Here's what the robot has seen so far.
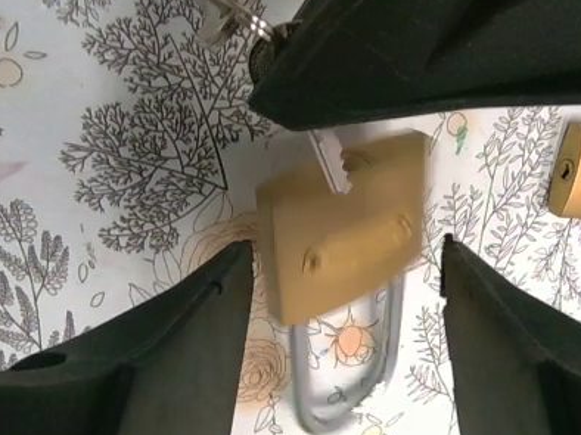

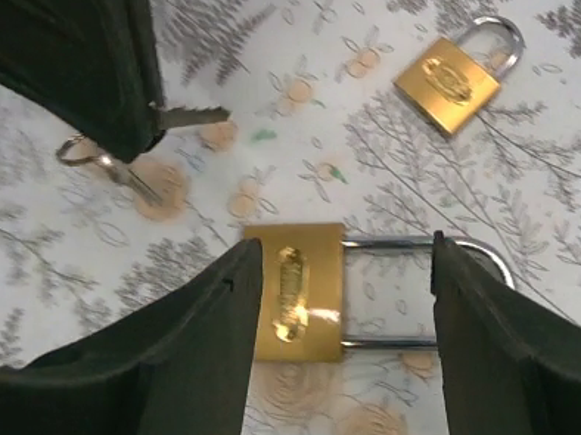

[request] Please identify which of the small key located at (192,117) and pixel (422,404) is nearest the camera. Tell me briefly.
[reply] Looks like the small key located at (192,117).
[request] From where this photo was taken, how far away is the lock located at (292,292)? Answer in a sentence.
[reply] It's about 24.0 cm away.
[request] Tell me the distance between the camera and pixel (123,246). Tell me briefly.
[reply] Close to 28.4 cm.
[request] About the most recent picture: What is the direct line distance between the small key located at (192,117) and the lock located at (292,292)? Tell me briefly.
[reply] Straight line: 9.2 cm.
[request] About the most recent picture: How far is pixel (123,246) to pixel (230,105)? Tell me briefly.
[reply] Roughly 8.4 cm in a straight line.
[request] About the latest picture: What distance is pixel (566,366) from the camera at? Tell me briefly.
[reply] Roughly 7.0 cm from the viewpoint.
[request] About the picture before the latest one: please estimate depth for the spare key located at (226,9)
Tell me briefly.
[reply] Depth: 11.5 cm.
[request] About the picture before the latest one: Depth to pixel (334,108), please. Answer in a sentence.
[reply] Its depth is about 11.3 cm.
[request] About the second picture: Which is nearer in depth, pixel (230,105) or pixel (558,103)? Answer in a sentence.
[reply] Pixel (558,103) is nearer.
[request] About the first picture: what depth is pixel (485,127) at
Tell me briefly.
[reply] Somewhere near 20.3 cm.
